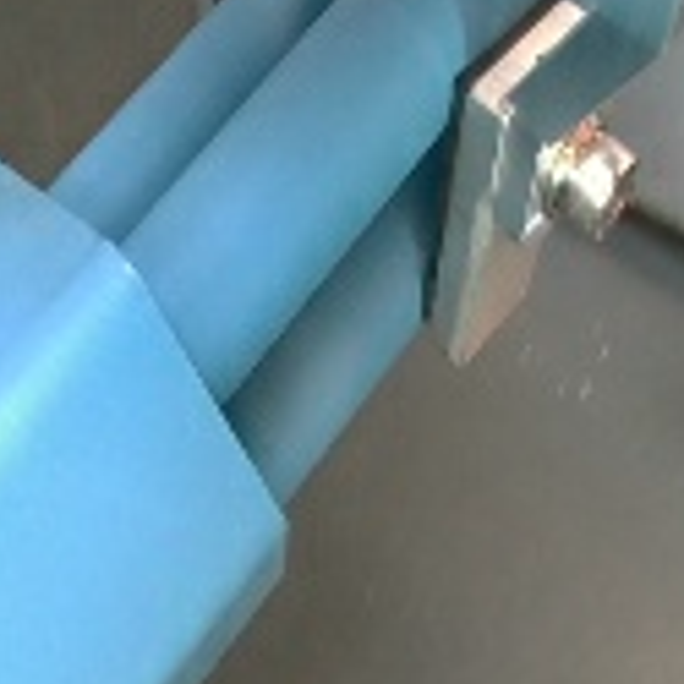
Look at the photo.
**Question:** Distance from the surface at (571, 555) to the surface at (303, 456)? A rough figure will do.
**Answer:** about 12 cm

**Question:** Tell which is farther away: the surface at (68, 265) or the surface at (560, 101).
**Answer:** the surface at (560, 101)

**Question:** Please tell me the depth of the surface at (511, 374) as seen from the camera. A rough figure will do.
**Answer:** about 26 cm

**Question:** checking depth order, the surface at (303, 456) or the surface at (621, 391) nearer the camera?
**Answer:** the surface at (303, 456)

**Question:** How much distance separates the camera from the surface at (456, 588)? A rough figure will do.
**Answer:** about 23 cm

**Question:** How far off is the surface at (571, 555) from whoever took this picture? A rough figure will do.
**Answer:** about 24 cm

